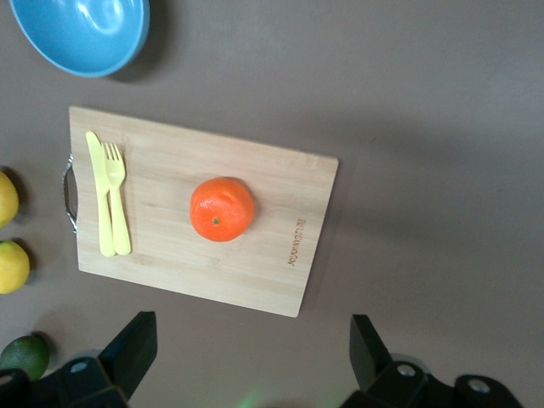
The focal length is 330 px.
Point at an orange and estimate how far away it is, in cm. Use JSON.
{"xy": [222, 212], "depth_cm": 37.1}
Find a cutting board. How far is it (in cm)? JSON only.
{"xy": [257, 271], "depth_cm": 45.9}
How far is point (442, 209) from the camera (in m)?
0.41
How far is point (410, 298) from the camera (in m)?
0.46
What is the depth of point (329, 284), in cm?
46.7
